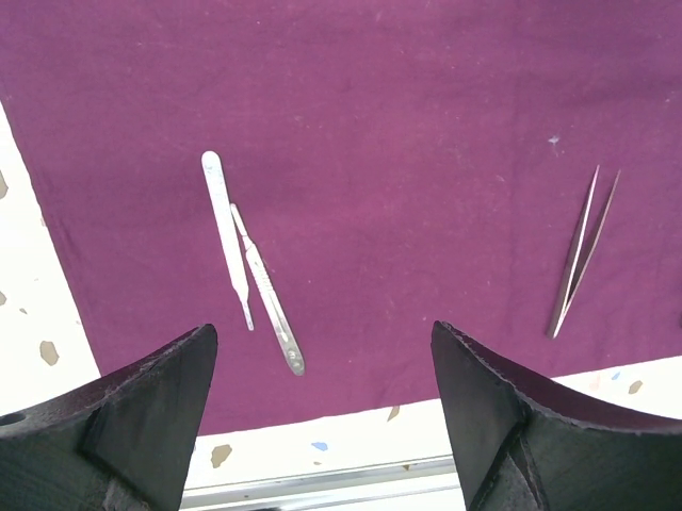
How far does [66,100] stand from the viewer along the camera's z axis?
24.1cm

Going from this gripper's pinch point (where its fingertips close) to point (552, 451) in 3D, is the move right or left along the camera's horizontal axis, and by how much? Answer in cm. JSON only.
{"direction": "right", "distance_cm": 4.1}

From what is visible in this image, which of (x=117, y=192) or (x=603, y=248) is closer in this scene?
(x=117, y=192)

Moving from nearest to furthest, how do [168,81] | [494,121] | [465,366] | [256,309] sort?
[465,366], [168,81], [494,121], [256,309]

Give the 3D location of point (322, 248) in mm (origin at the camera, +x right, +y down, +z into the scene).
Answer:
(-18, -7, 286)

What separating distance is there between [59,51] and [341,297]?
0.225 meters

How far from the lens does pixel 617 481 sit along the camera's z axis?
0.178 feet

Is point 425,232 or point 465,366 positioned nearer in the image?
point 465,366

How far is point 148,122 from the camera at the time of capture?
250 millimetres

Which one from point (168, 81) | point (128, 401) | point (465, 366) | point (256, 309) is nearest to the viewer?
point (128, 401)

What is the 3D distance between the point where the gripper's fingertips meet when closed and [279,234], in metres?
0.143

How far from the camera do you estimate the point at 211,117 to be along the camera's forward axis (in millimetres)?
253

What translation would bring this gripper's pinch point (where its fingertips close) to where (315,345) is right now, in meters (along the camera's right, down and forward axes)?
(-0.016, 0.040, 0.160)

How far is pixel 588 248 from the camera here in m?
0.308

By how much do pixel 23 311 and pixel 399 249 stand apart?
25.8 centimetres

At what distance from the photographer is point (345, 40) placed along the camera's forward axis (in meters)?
0.247

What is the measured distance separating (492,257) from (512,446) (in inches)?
9.29

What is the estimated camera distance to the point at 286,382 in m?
0.315

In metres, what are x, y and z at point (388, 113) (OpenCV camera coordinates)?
(0.026, -0.092, 0.263)

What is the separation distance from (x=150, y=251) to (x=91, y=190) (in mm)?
52

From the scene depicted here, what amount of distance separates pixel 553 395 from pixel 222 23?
252 mm

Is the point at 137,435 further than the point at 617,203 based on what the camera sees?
No

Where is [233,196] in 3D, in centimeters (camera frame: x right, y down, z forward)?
(-7.4, -4.1, 26.9)

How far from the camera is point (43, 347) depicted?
0.939 ft

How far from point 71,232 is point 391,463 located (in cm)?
30.2

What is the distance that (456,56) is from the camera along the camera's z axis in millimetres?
256

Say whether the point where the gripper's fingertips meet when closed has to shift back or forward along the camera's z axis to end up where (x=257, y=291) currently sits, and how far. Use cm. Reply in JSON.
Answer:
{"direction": "forward", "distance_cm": 14.2}
